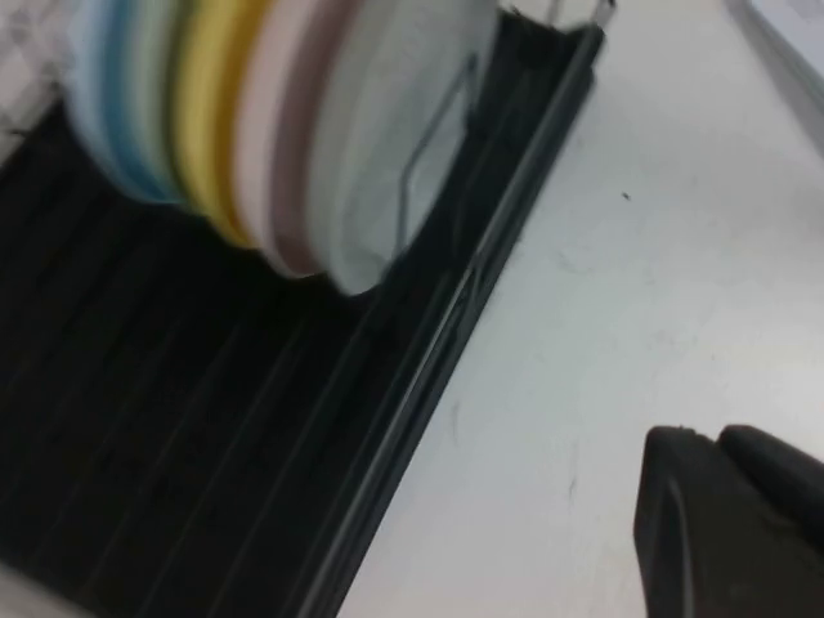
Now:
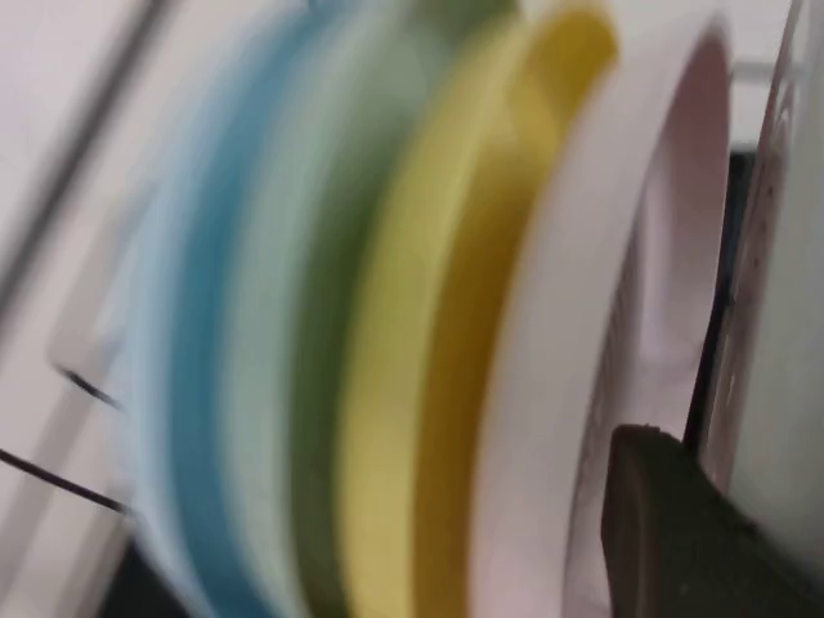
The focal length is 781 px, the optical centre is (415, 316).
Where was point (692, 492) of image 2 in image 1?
on the gripper
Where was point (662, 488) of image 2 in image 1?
on the gripper
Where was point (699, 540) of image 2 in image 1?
on the gripper
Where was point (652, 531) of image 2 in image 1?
on the gripper
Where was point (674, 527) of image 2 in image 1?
on the gripper
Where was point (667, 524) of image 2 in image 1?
on the gripper
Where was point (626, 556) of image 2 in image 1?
on the gripper
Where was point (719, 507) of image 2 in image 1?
on the gripper
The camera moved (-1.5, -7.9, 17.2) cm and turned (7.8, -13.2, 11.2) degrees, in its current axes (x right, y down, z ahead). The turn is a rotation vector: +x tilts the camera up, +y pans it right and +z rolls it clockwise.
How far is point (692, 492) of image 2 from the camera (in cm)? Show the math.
Same point in image 1: it moves with the camera, so can't triangulate
Depth by eye ≈ 9.4 cm
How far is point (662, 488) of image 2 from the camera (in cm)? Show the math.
Same point in image 1: it moves with the camera, so can't triangulate
Depth by eye ≈ 9.5 cm
